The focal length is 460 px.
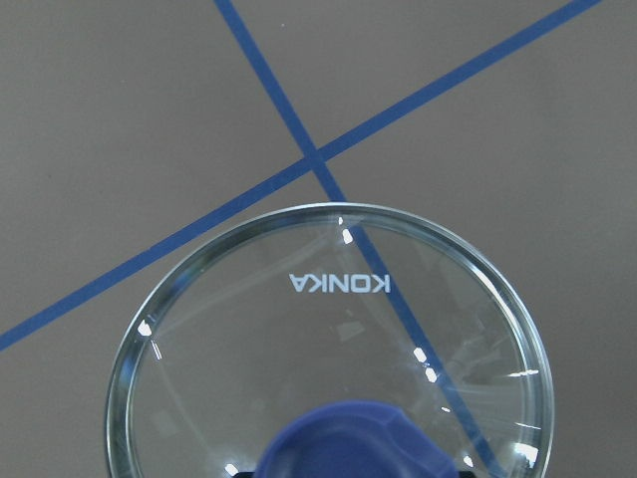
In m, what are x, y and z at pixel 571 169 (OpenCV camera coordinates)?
(0.177, -0.049, 0.324)

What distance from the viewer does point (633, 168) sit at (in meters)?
0.324

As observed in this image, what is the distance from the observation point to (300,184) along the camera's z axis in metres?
0.323

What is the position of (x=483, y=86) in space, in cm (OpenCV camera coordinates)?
(11.4, -10.5, 31.9)

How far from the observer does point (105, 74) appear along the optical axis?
0.316 metres

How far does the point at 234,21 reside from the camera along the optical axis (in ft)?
1.029

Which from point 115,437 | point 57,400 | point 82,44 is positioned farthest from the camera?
point 57,400

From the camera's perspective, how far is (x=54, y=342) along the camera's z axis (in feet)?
1.086

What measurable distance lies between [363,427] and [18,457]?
314 mm

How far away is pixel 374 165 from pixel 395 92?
0.052 meters

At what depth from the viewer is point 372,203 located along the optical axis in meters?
0.323

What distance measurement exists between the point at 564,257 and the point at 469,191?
3.30 inches

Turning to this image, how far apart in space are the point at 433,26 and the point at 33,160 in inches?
11.42

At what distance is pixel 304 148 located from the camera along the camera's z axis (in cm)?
32.1

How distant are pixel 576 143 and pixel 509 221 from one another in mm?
71

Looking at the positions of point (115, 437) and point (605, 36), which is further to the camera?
point (605, 36)

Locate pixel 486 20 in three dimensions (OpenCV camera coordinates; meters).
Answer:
(0.115, -0.149, 0.315)

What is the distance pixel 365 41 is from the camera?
1.035ft

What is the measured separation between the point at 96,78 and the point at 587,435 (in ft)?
1.423

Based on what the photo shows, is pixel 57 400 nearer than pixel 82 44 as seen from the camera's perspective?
No

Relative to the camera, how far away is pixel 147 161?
0.321 meters

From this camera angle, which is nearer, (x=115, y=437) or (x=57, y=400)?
(x=115, y=437)

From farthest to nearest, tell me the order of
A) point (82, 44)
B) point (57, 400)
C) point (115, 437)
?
point (57, 400), point (82, 44), point (115, 437)
